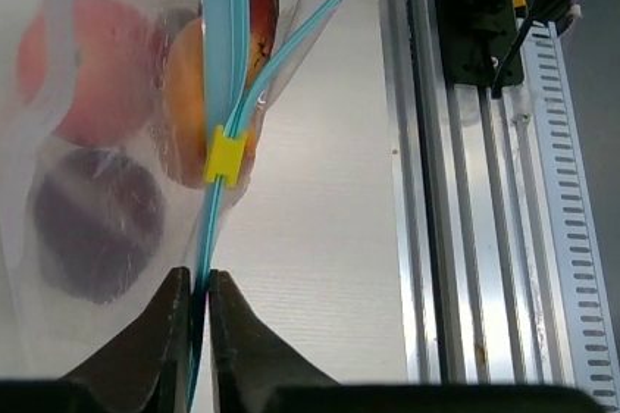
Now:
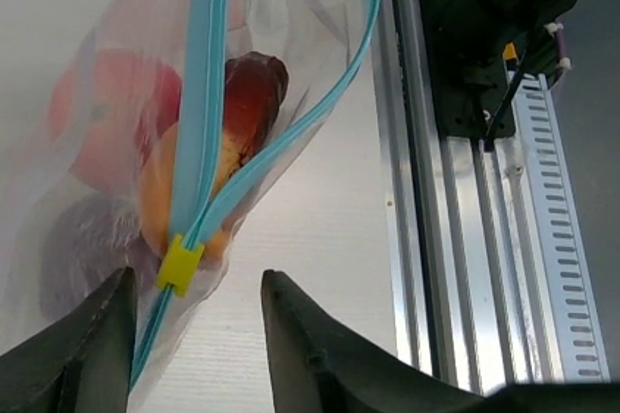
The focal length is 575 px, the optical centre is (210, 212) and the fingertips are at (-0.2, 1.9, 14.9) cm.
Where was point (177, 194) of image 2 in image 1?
[209, 90]
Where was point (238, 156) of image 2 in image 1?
[258, 46]
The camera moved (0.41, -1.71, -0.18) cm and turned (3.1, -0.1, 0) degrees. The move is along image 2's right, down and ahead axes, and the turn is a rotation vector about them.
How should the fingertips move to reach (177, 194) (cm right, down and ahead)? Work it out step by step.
Match in image 1: (209, 90)
Lens distortion: small
With the camera's turn undone = (209, 90) rotated by (-3.1, 0.1, 0) degrees = (210, 122)
Parallax in y = 122 − 194 = -72 px
Pixels from centre = 122 − 212 = -90 px
Depth = (focal length × move down − pixels from centre × move ahead) ÷ parallax = (575 × (-1.71) − (-90) × (-0.18)) ÷ (-72) = (-983.25 − 16.2) ÷ (-72) = -999.45 ÷ (-72) = 13.9 cm
Right of the camera = (x − centre x) × depth ÷ focal length = (177 − 210) × 13.9 ÷ 575 = -0.8 cm
Down from the camera = (y − centre y) × depth ÷ focal length = (194 − 212) × 13.9 ÷ 575 = -0.4 cm
Offset = (right, down, depth) − fingertips = (-0.8, -0.4, 13.9) − (-0.2, 1.9, 14.9) = (-0.6, -2.3, -1.0) cm
Is that point where the fingertips would close? no
